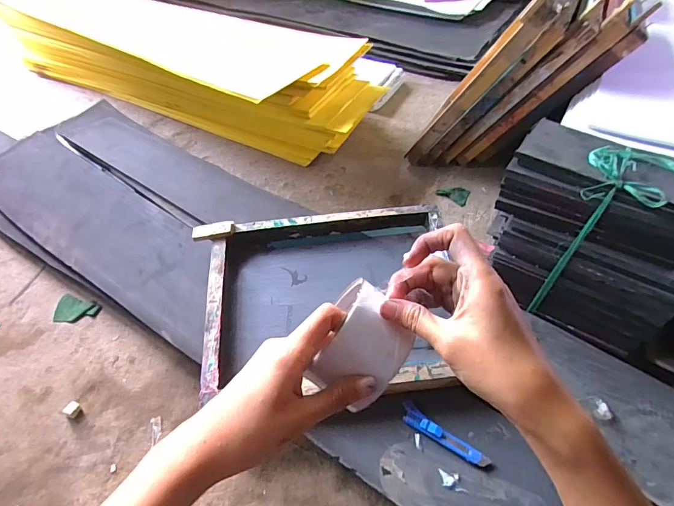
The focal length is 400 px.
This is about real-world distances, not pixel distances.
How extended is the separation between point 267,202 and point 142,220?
0.29 metres

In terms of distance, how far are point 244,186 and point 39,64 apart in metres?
1.26

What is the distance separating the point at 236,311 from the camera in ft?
2.57

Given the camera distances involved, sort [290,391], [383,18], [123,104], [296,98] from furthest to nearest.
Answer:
1. [383,18]
2. [123,104]
3. [296,98]
4. [290,391]

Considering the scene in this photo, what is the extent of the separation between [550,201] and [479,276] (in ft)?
1.74

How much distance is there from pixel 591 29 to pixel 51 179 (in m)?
1.31

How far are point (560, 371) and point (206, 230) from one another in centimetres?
73.6

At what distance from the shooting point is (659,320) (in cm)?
66.2

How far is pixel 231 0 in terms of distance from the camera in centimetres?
219.5

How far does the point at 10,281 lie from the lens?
0.88 meters

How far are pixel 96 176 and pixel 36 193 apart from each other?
0.491 ft

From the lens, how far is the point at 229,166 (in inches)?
46.14

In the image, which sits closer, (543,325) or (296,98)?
(543,325)

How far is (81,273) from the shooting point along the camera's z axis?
0.84 meters

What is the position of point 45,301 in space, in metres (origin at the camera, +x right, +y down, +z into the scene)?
(-0.626, 0.105, 0.846)

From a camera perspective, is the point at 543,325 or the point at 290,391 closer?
the point at 290,391

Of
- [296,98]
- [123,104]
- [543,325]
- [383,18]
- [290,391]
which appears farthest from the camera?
[383,18]

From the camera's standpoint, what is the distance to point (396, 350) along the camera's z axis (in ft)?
0.86

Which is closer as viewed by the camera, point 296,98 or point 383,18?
point 296,98

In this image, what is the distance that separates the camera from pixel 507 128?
1072 mm

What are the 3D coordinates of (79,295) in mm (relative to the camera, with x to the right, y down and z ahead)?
(-558, 92, 855)

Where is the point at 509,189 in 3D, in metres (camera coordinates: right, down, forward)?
(0.299, -0.110, 0.701)

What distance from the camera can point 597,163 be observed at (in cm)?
64.2
